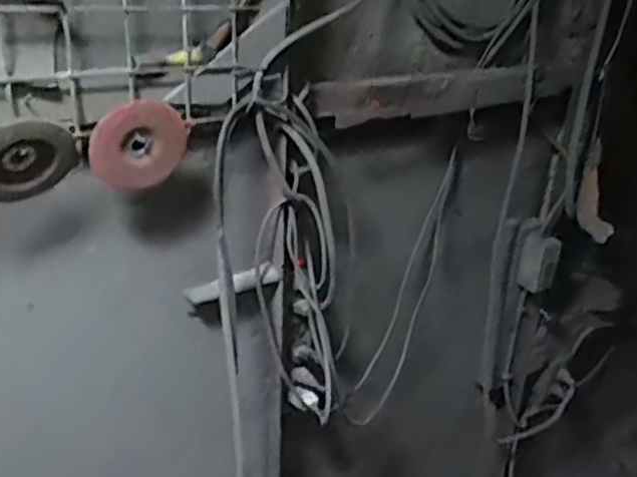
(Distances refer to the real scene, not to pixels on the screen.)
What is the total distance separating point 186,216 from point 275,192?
0.338ft

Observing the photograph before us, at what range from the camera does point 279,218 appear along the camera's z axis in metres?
0.79

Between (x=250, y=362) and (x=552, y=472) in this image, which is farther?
(x=552, y=472)

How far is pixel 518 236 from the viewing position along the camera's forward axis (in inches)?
45.22

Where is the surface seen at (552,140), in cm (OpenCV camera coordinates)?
(38.6, -16.2, 108.7)

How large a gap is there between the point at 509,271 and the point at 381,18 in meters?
0.51

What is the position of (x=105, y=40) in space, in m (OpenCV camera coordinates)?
(-0.187, -0.175, 0.602)

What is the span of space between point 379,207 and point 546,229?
0.34 m

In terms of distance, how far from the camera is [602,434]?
1670mm

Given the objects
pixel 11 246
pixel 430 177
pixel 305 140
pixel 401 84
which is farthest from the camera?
pixel 430 177

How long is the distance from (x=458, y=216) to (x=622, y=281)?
0.61 metres

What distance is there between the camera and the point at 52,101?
1.949 feet

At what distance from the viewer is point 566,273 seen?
1415 millimetres

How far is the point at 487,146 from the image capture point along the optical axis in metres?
1.02

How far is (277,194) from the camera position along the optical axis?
772mm

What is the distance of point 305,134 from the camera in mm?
742

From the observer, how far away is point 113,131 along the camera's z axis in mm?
616

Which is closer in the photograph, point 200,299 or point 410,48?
point 200,299

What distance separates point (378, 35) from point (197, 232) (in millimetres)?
357

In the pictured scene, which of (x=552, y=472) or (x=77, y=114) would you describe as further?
(x=552, y=472)

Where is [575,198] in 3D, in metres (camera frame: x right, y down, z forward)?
(0.420, -0.065, 1.074)

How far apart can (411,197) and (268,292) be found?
31.0 cm

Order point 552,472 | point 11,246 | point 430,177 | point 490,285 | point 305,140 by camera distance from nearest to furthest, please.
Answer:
point 11,246
point 305,140
point 430,177
point 490,285
point 552,472
